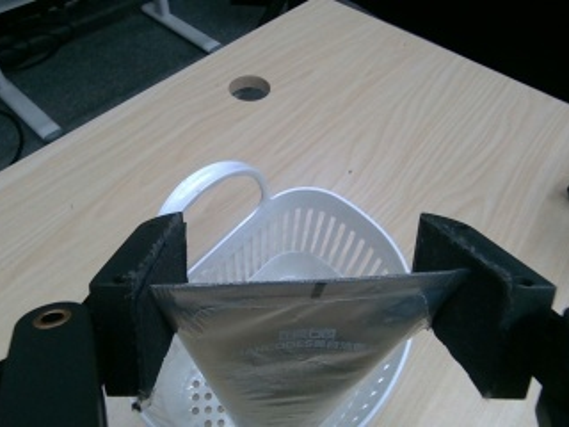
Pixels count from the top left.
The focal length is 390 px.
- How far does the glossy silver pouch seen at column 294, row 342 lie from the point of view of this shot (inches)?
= 3.0
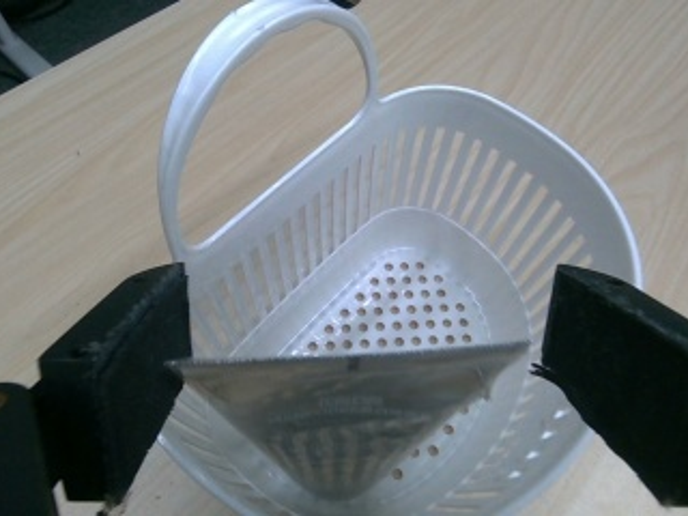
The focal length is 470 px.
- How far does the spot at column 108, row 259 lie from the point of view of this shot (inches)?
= 9.9
